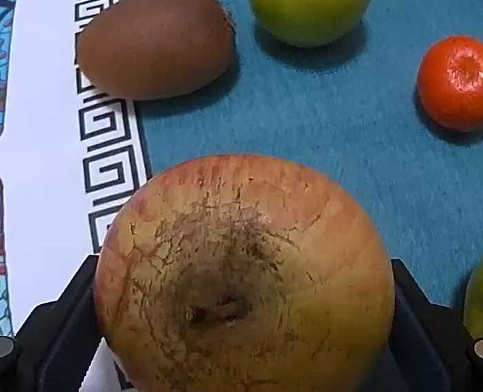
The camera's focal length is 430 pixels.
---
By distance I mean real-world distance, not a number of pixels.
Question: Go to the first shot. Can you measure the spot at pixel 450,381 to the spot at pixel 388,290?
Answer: 2.6 cm

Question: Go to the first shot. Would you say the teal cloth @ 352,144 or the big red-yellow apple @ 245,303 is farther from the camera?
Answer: the teal cloth

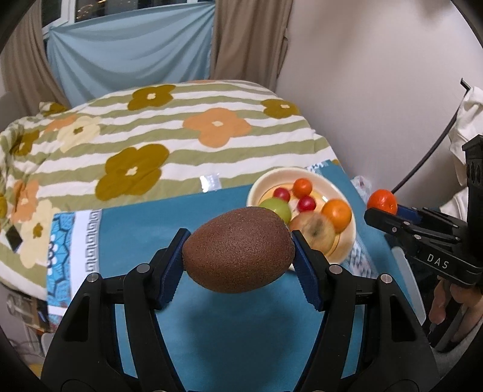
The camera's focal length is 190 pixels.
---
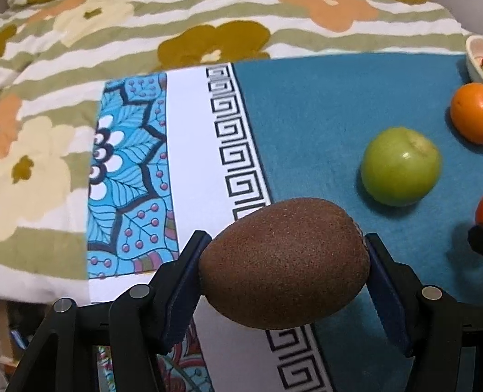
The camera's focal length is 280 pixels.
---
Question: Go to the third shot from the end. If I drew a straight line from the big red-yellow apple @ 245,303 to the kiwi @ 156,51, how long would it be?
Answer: 10.6 cm

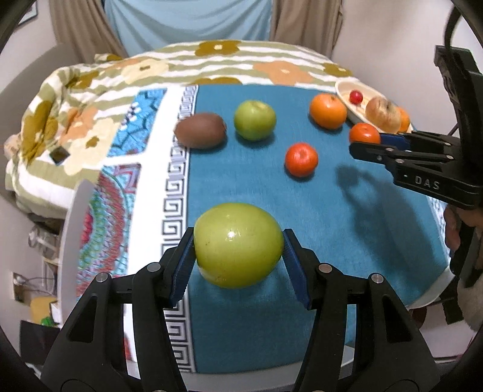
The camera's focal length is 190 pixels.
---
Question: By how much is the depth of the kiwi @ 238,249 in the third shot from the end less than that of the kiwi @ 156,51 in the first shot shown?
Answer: 6.5 cm

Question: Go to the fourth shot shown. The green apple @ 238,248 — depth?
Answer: 8.3 cm

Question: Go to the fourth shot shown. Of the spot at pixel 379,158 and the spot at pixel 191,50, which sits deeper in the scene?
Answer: the spot at pixel 191,50

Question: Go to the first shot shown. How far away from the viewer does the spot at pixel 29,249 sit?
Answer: 14.8 cm

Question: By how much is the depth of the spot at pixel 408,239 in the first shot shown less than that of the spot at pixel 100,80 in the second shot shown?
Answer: 77.4 cm

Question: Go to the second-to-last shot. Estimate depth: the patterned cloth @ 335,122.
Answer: 21.0 cm

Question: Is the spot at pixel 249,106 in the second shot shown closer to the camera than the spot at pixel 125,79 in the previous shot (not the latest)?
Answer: nope

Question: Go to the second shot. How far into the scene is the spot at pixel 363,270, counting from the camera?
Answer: 25.8 cm

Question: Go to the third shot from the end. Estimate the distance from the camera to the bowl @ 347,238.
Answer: 27.4 cm

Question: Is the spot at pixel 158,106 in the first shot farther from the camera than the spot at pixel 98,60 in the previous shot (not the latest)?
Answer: nope

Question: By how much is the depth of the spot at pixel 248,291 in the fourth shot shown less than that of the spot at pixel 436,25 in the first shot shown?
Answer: 4.2 cm

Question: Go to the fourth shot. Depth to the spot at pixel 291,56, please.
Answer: 85.5 cm

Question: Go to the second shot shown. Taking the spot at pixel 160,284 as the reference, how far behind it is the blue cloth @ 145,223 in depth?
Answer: 20.6 cm

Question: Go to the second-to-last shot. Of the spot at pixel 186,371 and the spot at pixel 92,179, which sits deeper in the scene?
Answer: the spot at pixel 92,179

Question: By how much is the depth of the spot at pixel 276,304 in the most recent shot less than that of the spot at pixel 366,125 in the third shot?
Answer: 7.0 cm

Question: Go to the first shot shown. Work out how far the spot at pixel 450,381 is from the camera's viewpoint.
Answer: 6.8 cm

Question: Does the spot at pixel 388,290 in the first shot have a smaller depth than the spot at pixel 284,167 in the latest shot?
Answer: yep

